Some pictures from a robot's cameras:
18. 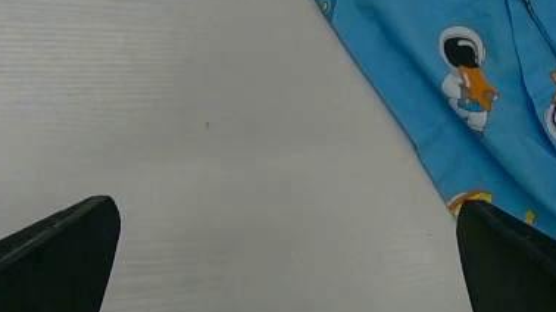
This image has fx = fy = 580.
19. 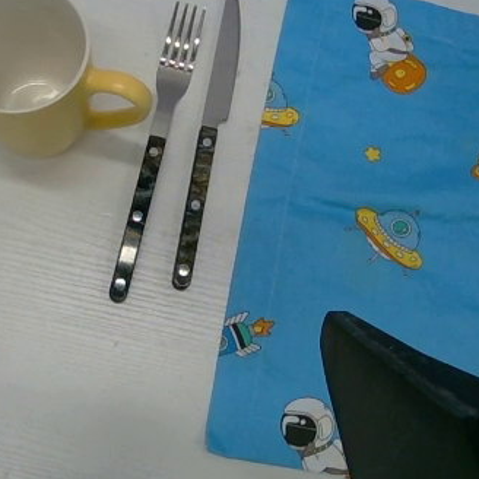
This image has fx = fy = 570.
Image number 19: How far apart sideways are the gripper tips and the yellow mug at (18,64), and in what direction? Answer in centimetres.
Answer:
left: 9.8 cm
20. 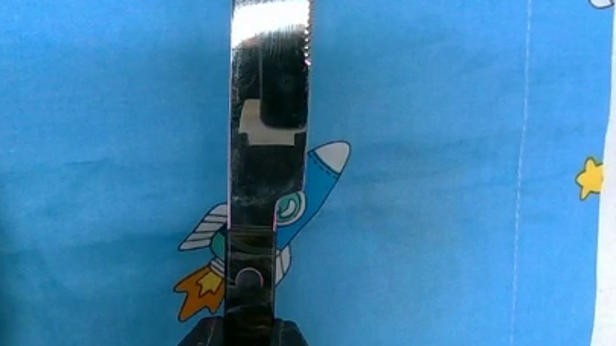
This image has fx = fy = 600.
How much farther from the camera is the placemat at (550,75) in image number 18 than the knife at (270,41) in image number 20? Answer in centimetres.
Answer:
28.3 cm
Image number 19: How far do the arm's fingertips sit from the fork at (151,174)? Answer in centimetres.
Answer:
approximately 24.8 cm
